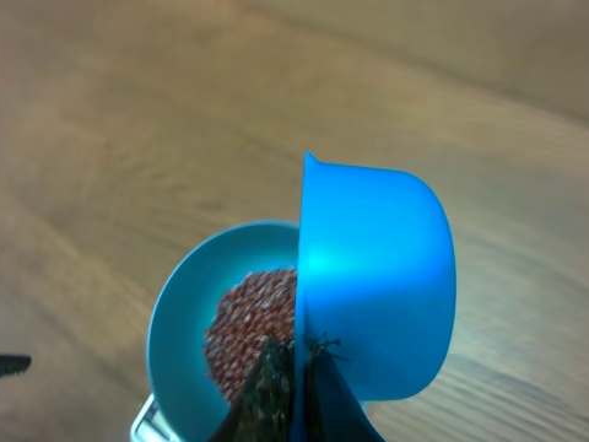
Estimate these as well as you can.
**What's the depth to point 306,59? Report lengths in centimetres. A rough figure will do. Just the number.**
48

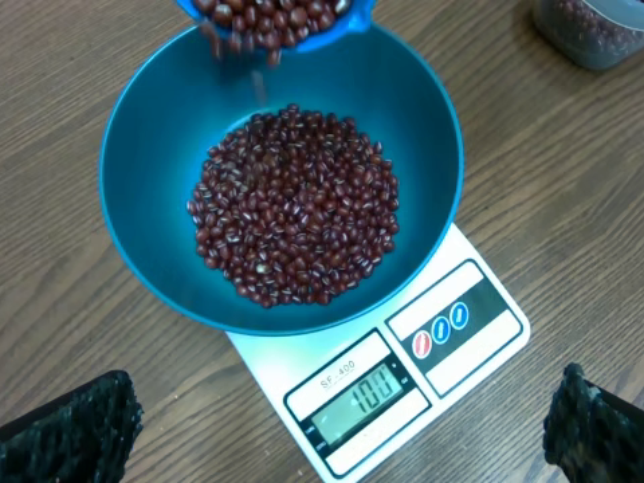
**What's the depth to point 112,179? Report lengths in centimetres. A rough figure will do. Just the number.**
21

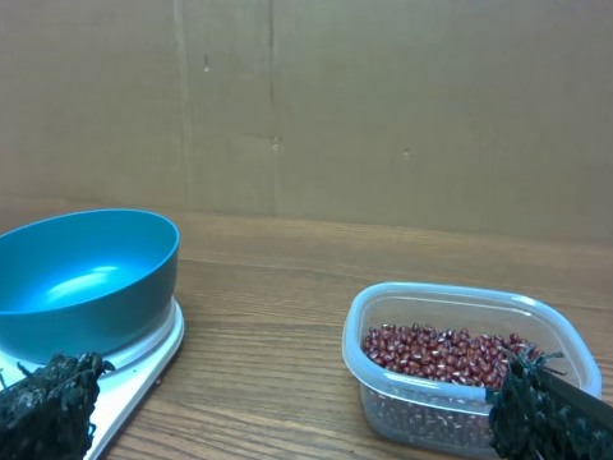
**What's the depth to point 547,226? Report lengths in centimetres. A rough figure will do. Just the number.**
58

